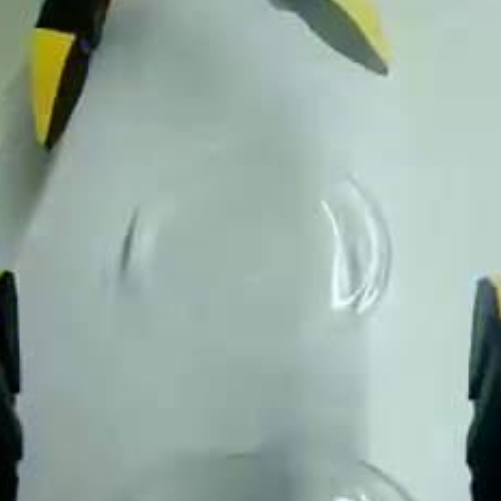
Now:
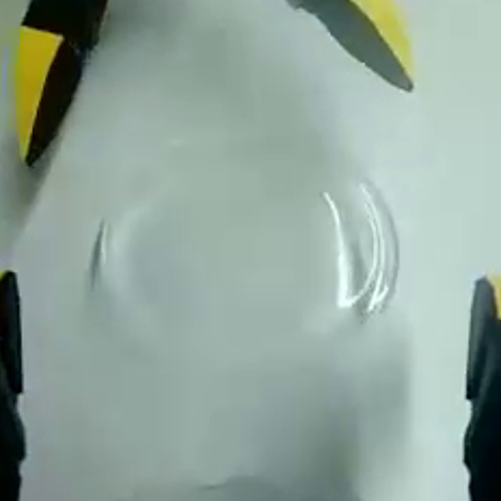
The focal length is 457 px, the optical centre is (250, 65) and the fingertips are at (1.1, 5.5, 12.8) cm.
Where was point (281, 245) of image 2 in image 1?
[287, 248]
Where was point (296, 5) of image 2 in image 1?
[279, 6]
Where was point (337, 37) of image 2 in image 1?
[318, 32]
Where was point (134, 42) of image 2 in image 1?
[130, 50]
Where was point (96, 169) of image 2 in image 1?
[98, 170]
